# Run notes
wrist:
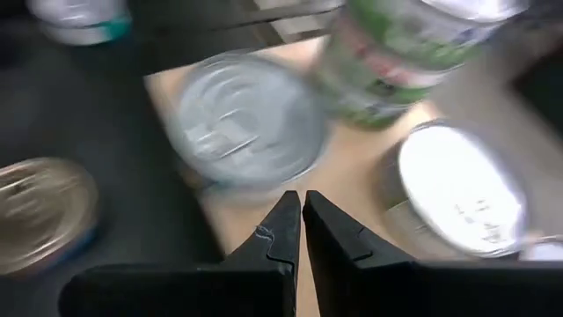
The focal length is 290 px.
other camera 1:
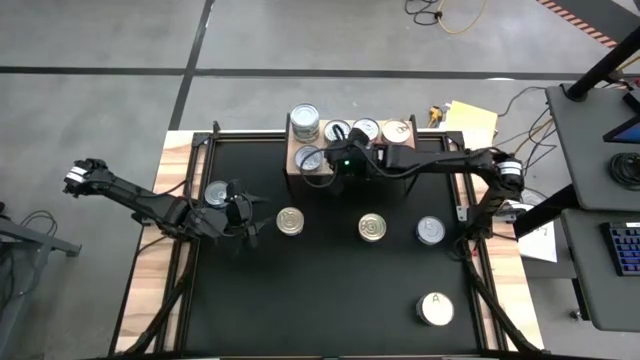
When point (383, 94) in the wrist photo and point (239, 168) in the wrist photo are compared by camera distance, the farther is point (383, 94) in the wrist photo.
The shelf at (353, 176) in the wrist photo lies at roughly 19 cm from the camera.
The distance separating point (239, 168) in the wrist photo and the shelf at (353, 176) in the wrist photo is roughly 8 cm.
